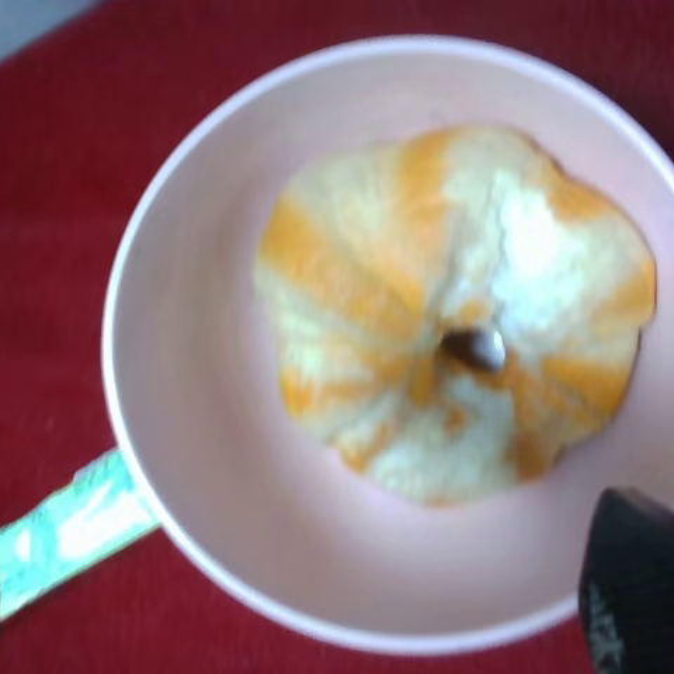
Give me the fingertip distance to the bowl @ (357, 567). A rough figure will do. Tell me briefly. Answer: Looks like 12 cm.
